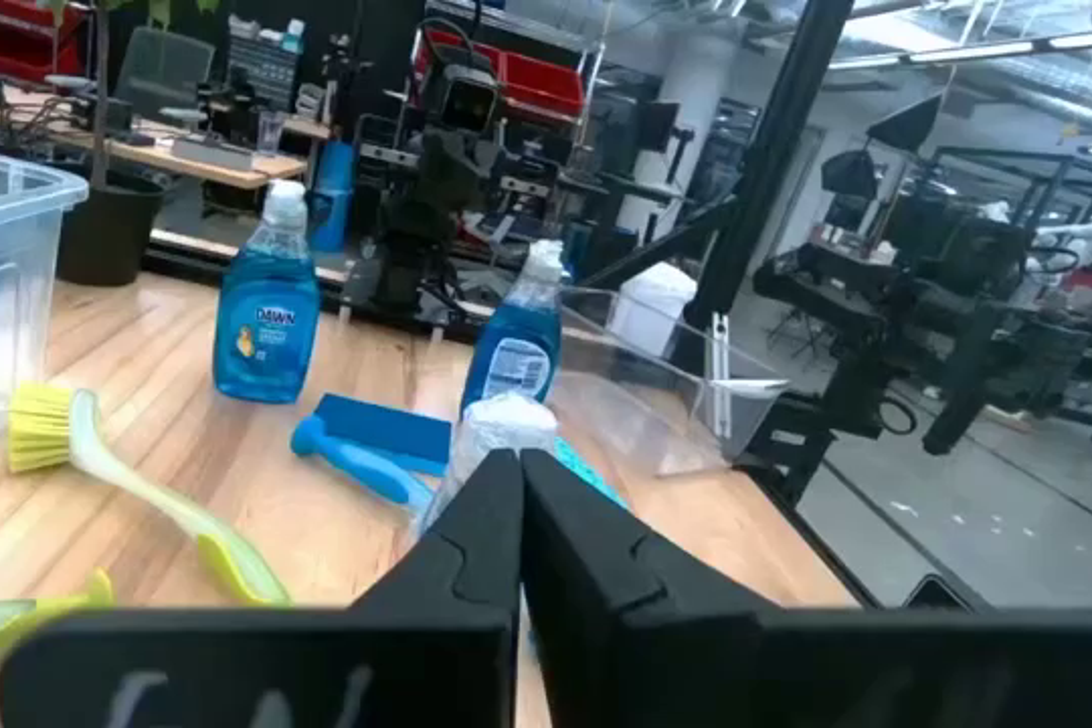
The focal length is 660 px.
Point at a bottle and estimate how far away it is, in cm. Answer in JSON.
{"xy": [265, 326], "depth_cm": 48.7}
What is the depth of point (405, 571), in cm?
6.6
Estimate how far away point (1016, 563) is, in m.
2.705
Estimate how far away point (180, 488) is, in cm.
38.5
